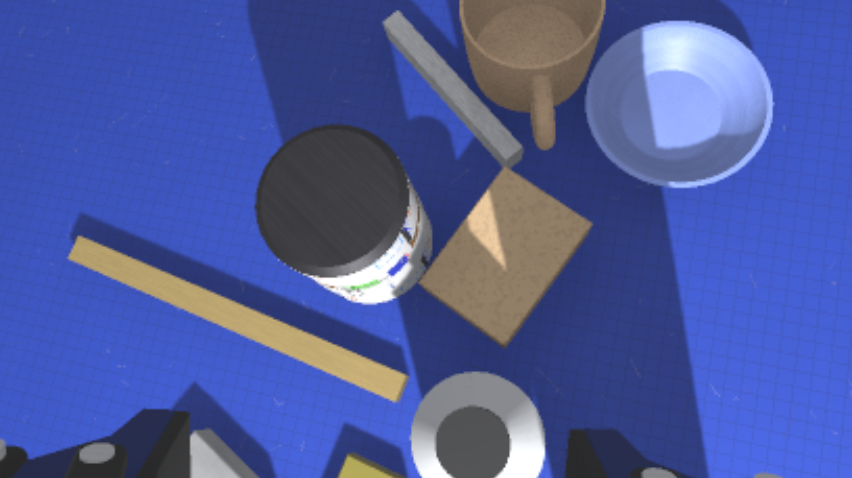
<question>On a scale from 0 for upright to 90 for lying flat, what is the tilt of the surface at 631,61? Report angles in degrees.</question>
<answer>47 degrees</answer>
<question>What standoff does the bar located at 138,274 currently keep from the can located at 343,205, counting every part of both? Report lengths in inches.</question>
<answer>1.1 inches</answer>
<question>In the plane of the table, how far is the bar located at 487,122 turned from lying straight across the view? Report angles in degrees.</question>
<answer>52 degrees</answer>
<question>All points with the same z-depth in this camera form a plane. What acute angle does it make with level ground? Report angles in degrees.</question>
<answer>13 degrees</answer>
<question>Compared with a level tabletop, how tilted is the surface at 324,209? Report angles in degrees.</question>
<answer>0 degrees</answer>
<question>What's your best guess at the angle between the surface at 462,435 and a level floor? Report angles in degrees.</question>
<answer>0 degrees</answer>
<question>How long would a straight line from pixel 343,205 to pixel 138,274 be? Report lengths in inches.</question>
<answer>7.0 inches</answer>
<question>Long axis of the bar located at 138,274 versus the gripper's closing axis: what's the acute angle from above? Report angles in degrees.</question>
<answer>20 degrees</answer>
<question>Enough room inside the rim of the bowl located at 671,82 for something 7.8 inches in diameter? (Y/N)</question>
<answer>N</answer>
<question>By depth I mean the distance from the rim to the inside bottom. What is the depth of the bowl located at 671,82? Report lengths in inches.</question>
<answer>0.7 inches</answer>
